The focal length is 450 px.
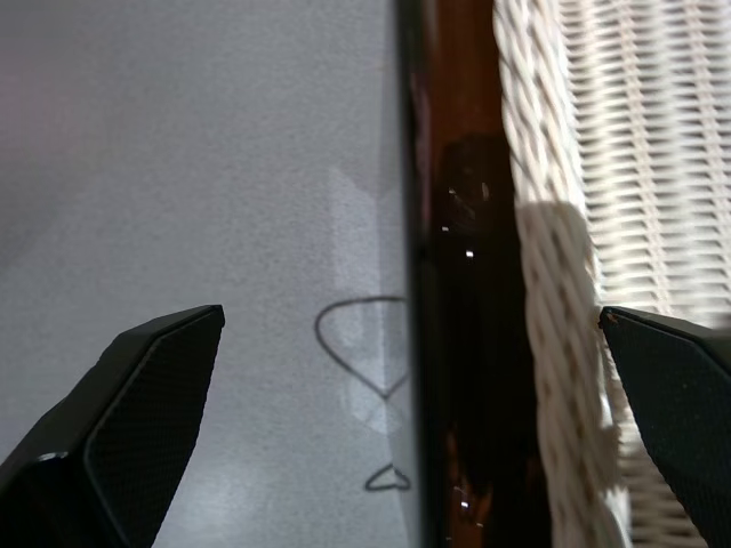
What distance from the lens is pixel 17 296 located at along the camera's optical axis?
0.616 m

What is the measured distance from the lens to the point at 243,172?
0.574 meters

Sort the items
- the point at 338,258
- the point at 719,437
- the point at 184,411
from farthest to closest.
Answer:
the point at 338,258
the point at 184,411
the point at 719,437

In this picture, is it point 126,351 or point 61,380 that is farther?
point 61,380

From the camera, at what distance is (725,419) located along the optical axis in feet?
0.208

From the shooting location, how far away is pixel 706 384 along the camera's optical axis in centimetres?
6.7

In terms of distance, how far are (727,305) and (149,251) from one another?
59.5 centimetres

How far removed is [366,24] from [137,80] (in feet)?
1.101

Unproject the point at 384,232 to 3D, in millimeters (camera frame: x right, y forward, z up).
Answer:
(26, 535, 56)

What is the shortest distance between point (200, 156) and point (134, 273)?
0.177m

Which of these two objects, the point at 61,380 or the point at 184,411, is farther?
the point at 61,380

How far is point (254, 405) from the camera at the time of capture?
534 mm

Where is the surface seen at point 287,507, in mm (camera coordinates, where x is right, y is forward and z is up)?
(-87, 511, -264)

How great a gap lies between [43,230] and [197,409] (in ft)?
2.232

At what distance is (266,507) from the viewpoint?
20.27 inches

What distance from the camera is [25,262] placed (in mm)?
623

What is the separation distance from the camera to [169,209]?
0.588m

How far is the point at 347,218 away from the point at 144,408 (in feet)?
1.567

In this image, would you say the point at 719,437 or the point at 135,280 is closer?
the point at 719,437

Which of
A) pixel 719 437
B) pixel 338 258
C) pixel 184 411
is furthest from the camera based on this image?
pixel 338 258

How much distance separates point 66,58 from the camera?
66.7 cm

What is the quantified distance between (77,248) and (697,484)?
703 mm

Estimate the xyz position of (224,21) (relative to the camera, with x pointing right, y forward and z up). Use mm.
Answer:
(-192, 615, 359)
